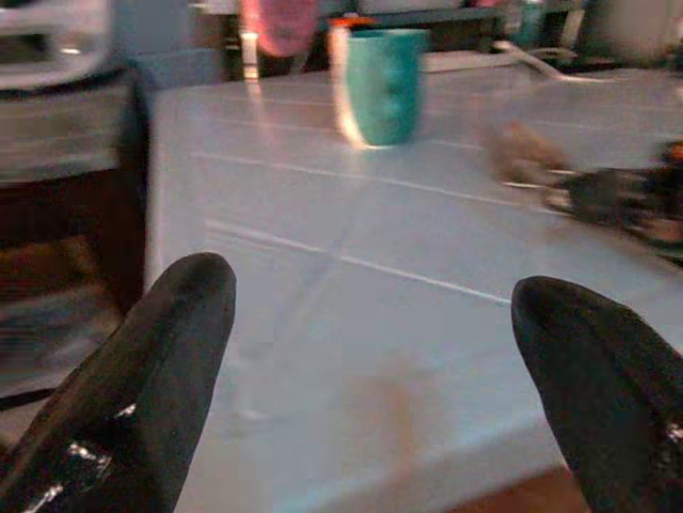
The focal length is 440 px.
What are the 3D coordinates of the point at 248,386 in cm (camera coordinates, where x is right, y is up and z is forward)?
(-3.8, -5.0, 16.9)

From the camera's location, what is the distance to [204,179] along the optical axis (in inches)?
14.04

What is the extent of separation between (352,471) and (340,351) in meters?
0.053

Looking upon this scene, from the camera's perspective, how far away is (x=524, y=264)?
0.231 meters

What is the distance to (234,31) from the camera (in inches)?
30.68

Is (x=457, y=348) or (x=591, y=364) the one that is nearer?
(x=591, y=364)

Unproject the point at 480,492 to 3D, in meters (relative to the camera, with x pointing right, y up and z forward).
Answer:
(0.051, -0.088, 0.163)

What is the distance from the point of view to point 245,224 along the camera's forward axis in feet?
0.928

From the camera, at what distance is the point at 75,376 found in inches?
2.42

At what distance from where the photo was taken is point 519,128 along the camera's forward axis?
0.355m

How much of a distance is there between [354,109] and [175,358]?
1.113 feet

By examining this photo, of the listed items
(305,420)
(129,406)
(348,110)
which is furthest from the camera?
(348,110)

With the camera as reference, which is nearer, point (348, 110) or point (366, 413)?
point (366, 413)

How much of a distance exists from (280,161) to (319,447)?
11.11 inches

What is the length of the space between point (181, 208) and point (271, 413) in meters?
0.198

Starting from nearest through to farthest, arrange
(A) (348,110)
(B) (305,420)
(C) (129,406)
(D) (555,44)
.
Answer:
1. (C) (129,406)
2. (B) (305,420)
3. (A) (348,110)
4. (D) (555,44)

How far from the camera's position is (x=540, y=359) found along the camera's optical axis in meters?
0.088

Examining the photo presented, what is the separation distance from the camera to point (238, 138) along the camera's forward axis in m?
0.450

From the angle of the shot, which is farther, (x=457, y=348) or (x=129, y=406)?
(x=457, y=348)

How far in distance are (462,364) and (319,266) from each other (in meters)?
0.096

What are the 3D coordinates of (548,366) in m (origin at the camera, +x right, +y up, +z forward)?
(0.040, -0.021, 0.085)

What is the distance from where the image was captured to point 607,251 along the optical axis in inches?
9.34

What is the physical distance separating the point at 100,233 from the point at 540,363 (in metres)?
0.489
